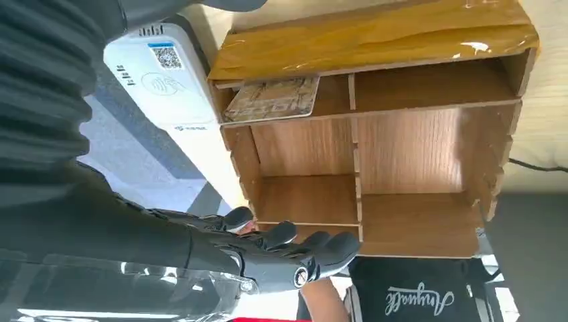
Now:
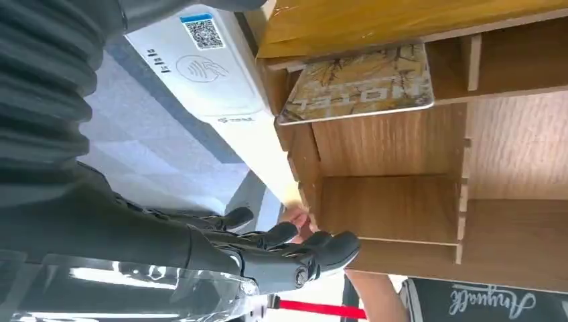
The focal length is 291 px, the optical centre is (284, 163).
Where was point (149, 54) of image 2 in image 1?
[118, 69]
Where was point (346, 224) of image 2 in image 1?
[279, 213]
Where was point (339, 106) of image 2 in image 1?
[258, 114]
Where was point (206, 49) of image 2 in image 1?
[168, 69]
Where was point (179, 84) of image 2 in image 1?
[143, 96]
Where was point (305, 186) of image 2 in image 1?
[245, 181]
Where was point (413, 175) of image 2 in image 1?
[331, 175]
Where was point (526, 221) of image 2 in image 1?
[409, 208]
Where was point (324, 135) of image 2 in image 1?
[262, 141]
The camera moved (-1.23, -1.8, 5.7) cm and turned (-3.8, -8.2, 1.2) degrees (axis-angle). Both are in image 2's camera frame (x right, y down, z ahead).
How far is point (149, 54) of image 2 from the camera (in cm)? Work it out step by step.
Match in image 1: (118, 69)
Lens distortion: small
Corrected for the turn = (118, 69) rotated by (3.8, 8.2, -1.2) degrees = (164, 57)
Shift in x = 164 - 149 = 15 px
Pixels from centre = 164 - 284 = -120 px
Depth = (focal length * move right - pixels from centre * move ahead) / shift = (291 * (-1.23) - (-120) * 5.7) / 15 = (-357.93 - (-684)) / 15 = 326.07 / 15 = 21.7 cm
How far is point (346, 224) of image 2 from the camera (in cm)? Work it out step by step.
Match in image 1: (279, 213)
Lens distortion: small
Corrected for the turn = (279, 213) rotated by (3.8, 8.2, -1.2) degrees = (322, 193)
Shift in y = 193 - 224 = -31 px
Pixels from centre = 193 - 163 = 30 px
Depth = (focal length * move down - pixels from centre * move ahead) / shift = (291 * (-1.8) - 30 * 5.7) / (-31) = (-523.8 - 171) / (-31) = -694.8 / (-31) = 22.4 cm
